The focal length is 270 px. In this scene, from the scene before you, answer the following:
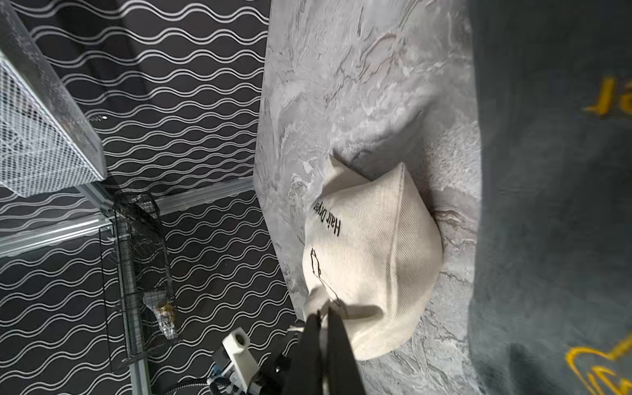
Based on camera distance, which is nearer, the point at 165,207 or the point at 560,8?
the point at 560,8

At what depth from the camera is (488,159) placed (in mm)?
121

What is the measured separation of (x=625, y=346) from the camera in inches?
2.94

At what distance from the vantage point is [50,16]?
381mm

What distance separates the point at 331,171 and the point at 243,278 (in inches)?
26.39

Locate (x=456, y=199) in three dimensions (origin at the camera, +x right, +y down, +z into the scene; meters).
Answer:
(0.104, 0.001, 0.194)

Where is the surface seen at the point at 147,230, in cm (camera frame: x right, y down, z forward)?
(-45.2, 7.9, 75.7)

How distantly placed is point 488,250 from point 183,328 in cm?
12.4

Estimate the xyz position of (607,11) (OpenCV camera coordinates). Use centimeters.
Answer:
(8.8, -5.2, 7.3)

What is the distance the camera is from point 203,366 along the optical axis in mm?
756

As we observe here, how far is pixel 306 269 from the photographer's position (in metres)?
0.29

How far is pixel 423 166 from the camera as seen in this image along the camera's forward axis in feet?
0.70

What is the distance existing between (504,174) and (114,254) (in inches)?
37.66

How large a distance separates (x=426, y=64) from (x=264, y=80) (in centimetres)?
40.9

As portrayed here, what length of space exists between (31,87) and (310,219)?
34.5 cm

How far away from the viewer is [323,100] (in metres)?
0.34

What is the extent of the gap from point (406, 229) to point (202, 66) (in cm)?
50.9

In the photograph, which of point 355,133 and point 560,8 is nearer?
point 560,8

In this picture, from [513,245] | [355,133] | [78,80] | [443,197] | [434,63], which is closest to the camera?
[513,245]

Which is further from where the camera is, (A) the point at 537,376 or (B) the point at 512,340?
(B) the point at 512,340

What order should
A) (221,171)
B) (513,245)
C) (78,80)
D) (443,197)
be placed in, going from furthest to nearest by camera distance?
1. (221,171)
2. (78,80)
3. (443,197)
4. (513,245)

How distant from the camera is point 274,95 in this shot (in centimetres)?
50.3

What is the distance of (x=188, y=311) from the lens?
0.80 metres
